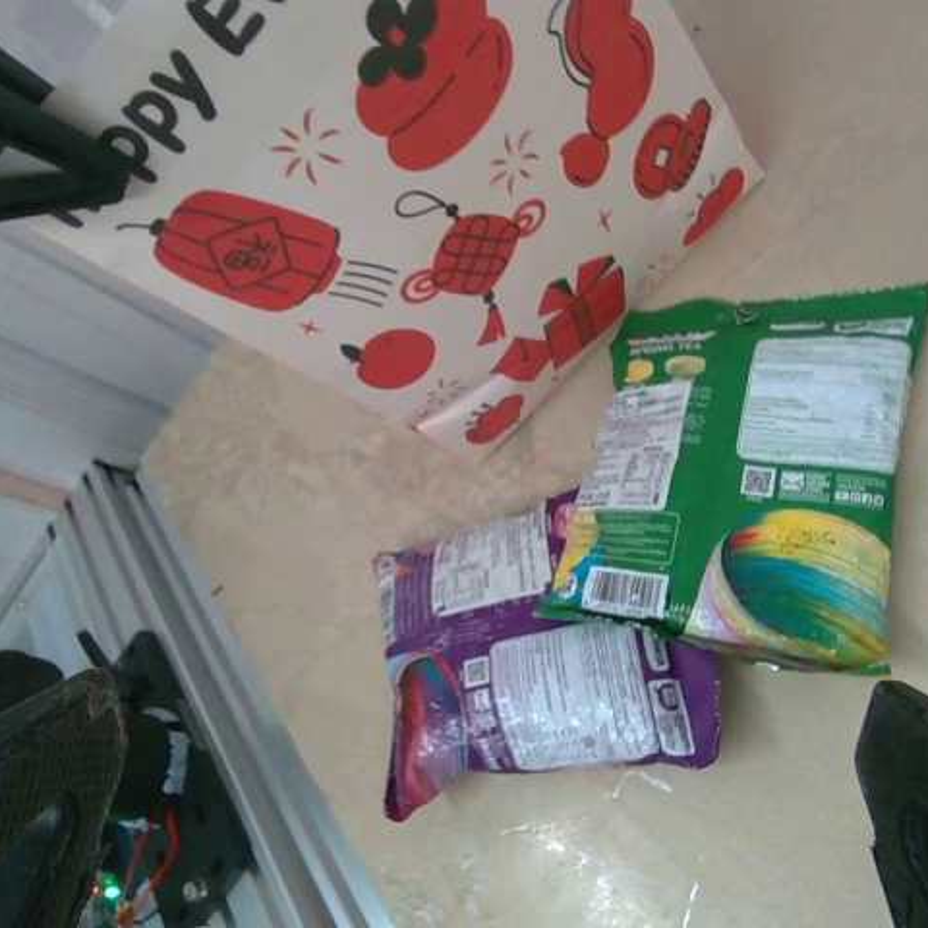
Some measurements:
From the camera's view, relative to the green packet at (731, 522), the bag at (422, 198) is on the left.
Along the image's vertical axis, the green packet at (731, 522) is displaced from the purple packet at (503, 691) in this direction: up.
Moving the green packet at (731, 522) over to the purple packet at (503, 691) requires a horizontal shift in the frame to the left.
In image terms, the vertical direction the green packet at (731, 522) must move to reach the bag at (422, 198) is up.
